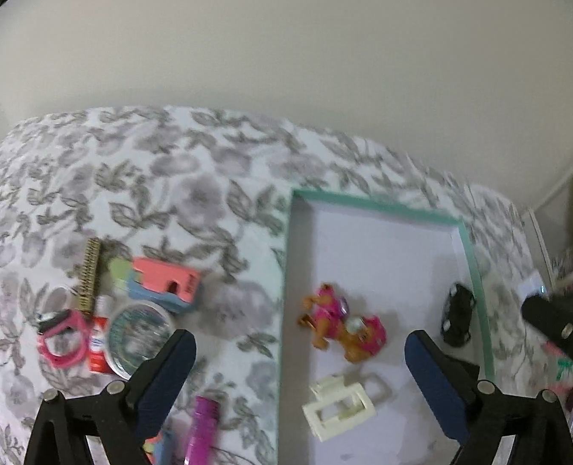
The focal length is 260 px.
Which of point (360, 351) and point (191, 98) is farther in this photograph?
point (191, 98)

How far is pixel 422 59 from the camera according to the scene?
284 mm

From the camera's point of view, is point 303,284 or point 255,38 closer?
point 303,284

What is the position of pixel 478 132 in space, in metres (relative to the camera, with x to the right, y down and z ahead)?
(0.326, -0.184, 0.342)

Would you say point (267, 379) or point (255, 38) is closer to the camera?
point (267, 379)

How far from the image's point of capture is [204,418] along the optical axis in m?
0.164

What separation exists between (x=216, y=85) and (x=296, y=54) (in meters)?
0.139

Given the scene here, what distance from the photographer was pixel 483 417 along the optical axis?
0.043 metres

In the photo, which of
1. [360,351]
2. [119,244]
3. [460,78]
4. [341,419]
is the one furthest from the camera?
[460,78]

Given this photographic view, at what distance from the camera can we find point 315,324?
21.0 centimetres

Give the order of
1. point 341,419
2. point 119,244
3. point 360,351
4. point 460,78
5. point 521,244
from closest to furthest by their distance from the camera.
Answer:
point 341,419, point 360,351, point 119,244, point 460,78, point 521,244

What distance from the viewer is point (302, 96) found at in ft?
1.234

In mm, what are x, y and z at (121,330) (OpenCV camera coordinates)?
(-139, 77, 175)

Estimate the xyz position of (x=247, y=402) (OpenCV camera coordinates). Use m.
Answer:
(-0.035, 0.140, 0.184)

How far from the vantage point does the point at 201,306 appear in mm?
225

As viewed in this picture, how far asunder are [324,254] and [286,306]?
2.68 inches

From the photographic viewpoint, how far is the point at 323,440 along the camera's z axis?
14.6 cm

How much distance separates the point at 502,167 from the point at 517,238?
142 mm

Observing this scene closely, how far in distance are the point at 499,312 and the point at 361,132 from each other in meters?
0.352

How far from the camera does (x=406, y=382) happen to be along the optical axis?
8.01 inches

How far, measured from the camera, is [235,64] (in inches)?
13.64

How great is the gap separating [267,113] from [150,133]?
19.0 cm

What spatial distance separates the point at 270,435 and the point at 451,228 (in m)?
0.324
